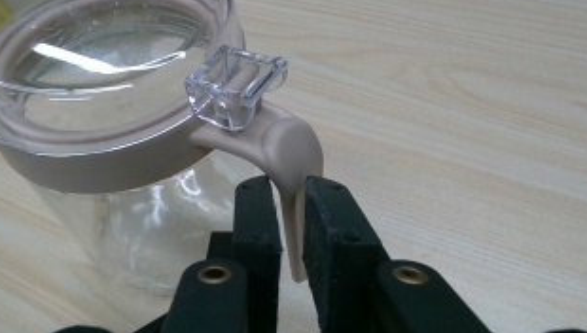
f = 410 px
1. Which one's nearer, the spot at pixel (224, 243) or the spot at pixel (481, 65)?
the spot at pixel (224, 243)
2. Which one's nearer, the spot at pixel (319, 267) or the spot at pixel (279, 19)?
the spot at pixel (319, 267)
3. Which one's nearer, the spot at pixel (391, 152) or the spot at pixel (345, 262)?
the spot at pixel (345, 262)
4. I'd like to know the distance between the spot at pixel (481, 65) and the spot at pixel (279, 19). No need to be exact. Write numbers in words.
thirteen centimetres
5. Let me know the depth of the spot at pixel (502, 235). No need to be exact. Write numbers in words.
nineteen centimetres
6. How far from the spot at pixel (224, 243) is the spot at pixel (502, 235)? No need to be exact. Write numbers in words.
fifteen centimetres
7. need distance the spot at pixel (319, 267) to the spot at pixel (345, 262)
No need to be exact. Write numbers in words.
one centimetre
